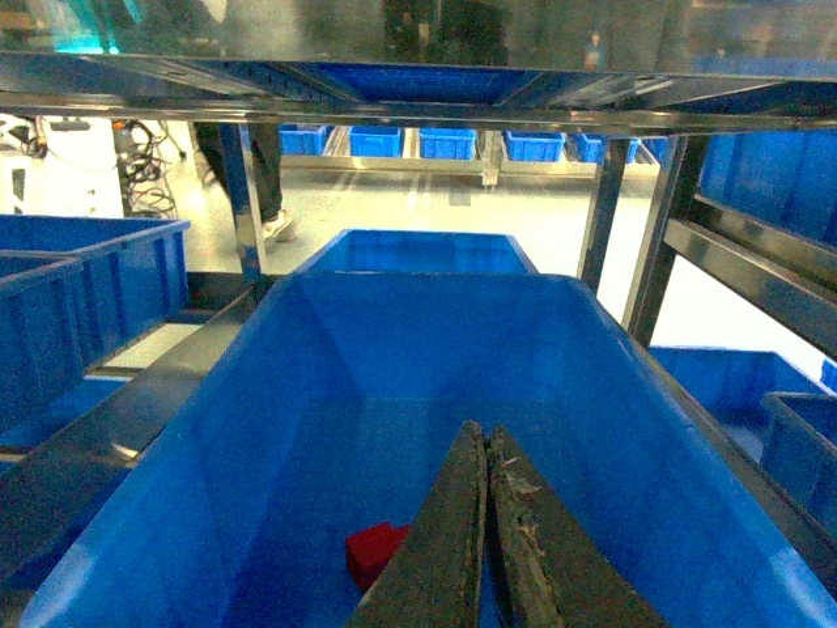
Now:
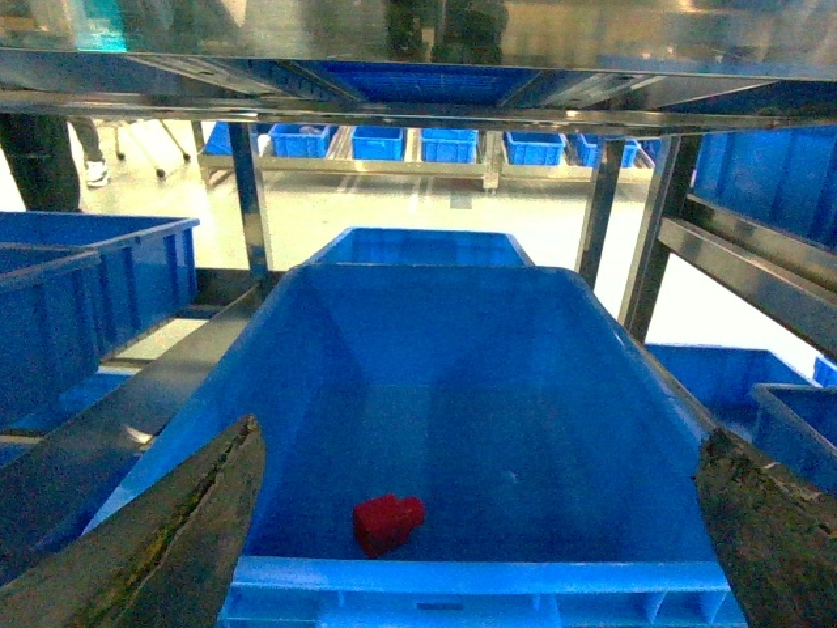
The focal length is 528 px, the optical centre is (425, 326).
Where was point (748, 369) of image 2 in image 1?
[755, 371]
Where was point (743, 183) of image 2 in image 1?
[752, 183]
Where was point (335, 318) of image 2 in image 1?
[328, 329]
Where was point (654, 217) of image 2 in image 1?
[660, 218]
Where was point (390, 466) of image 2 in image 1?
[386, 487]
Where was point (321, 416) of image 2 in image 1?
[314, 433]
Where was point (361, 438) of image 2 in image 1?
[356, 457]
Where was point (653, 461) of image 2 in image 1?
[669, 494]
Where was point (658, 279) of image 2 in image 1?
[664, 280]
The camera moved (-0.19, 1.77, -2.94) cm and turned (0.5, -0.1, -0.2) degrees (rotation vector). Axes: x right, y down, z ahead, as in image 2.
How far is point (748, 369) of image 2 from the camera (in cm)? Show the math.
In image 1: (755, 371)
Lens distortion: small
Without the rotation = (755, 371) rotated by (-0.5, 0.1, 0.2) degrees = (756, 377)
Parallax in x = 756 - 748 = 8 px, too small to triangulate
Estimated depth ≈ 124.3 cm
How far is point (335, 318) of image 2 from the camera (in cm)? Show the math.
In image 1: (328, 329)
Lens distortion: small
Without the rotation = (328, 329) rotated by (-0.5, 0.1, 0.2) degrees = (329, 333)
Parallax in y = 333 - 318 = 15 px
Pixels from centre = 333 - 326 = 7 px
Depth = (focal length · move down - pixels from centre · move ahead) / parallax = (528 · 1.77 - 7 · (-2.94)) / 15 = (934.56 - (-20.58)) / 15 = 955.14 / 15 = 63.7 cm
